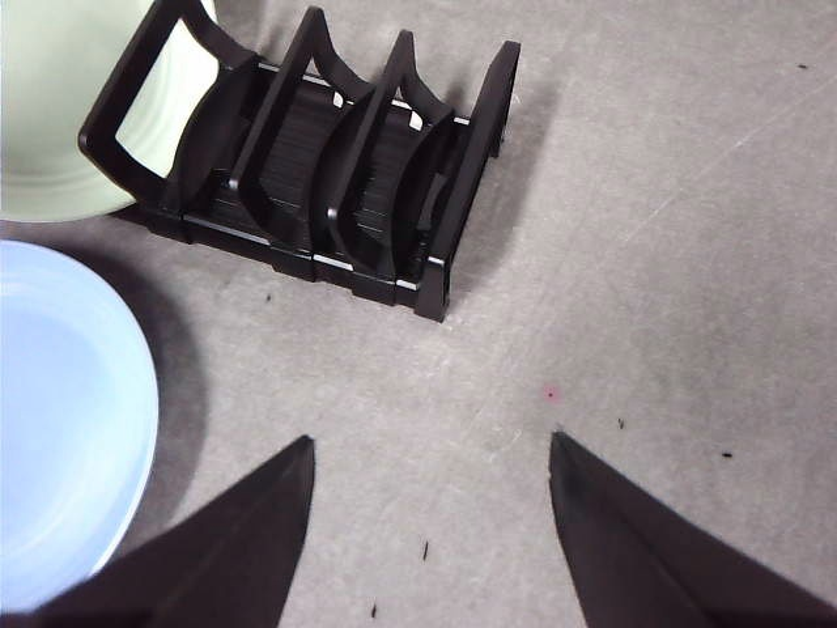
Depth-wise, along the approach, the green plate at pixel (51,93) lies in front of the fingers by 9 inches.
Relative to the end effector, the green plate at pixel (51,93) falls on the left.
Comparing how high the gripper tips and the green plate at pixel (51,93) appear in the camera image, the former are lower.
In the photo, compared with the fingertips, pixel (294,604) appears lower.
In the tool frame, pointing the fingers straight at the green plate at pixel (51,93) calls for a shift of 8 inches left and 3 inches up.
